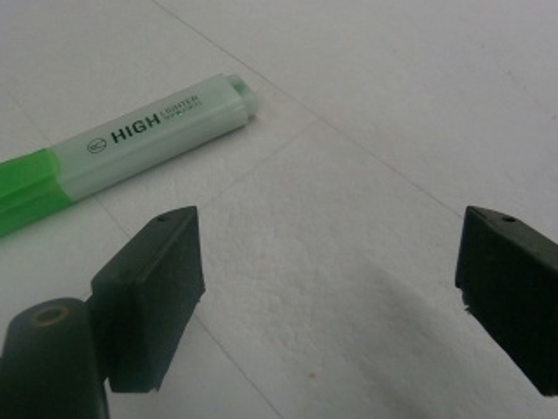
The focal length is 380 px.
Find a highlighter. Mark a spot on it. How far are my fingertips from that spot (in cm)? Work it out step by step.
Where the fingertips would meet: pixel (325, 231), depth: about 11.2 cm
Highlighter: pixel (96, 157), depth: about 13.9 cm
Forward = object depth - fingertip depth = 13.9 - 11.2 = 2.7 cm
Right of the fingertips: about -8.2 cm
Down from the fingertips: about -2.5 cm
Straight-line distance = sqrt(forward^2 + right^2 + down^2) = sqrt(2.7^2 + (-8.2)^2 + (-2.5)^2) = 9.0 cm
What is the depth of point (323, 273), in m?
0.131
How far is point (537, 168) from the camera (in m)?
0.154
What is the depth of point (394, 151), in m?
0.158
